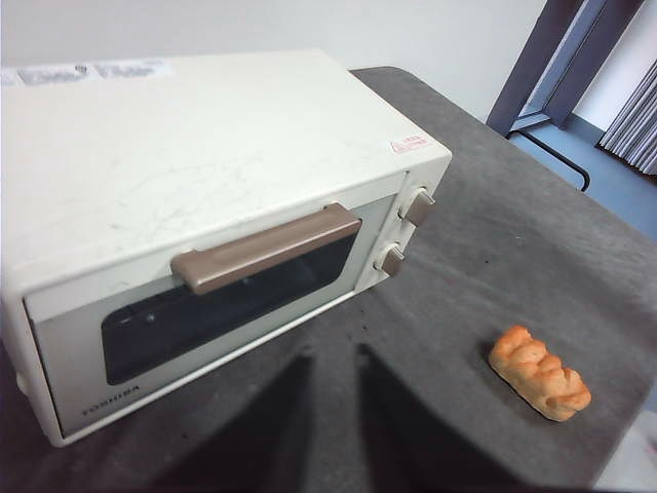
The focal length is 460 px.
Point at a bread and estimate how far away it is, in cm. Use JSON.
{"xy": [541, 373], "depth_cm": 48.9}
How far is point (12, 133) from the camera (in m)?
0.296
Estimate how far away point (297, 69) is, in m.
0.478
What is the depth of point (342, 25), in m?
0.995
